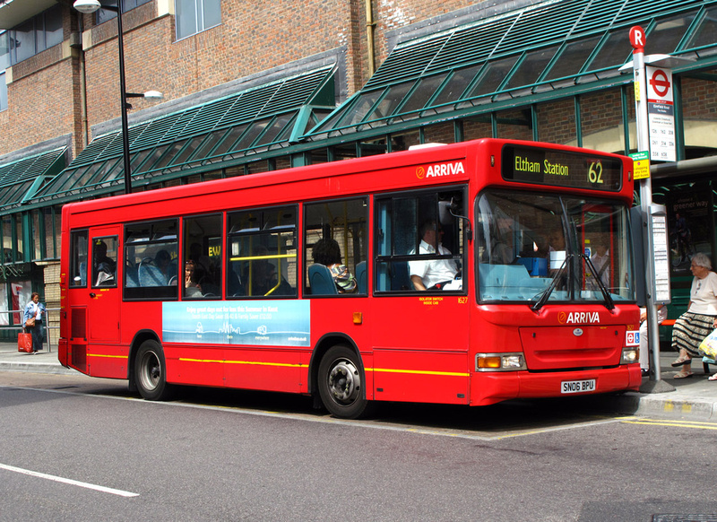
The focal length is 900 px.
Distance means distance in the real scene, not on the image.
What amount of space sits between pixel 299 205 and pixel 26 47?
28.0m

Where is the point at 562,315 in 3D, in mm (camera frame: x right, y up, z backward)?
(1989, -529, -8812)

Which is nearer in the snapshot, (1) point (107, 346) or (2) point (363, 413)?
(2) point (363, 413)

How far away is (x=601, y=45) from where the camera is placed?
14.7m

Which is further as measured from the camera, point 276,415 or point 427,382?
point 276,415

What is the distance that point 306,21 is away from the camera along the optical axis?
22.6 m

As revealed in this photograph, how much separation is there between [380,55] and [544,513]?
1656cm

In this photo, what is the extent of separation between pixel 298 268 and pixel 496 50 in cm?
819

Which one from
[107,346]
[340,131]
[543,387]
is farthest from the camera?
[340,131]

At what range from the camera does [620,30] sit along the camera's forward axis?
14.8 m

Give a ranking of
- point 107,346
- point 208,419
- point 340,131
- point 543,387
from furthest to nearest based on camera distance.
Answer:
point 340,131, point 107,346, point 208,419, point 543,387

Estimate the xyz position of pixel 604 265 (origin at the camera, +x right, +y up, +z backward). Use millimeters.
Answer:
(2581, -42, -9477)

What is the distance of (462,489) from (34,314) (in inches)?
808

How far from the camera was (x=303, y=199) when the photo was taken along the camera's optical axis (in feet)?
34.5

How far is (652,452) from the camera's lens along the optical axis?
295 inches

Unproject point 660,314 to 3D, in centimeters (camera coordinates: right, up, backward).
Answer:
(383, -67, -1142)

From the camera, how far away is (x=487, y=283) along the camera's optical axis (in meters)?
8.59

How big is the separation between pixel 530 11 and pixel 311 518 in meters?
13.8

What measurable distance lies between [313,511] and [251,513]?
0.40 m

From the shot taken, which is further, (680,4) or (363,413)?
(680,4)

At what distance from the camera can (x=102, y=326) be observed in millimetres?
13781

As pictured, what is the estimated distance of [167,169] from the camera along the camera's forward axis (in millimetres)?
23062

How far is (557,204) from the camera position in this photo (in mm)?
9164
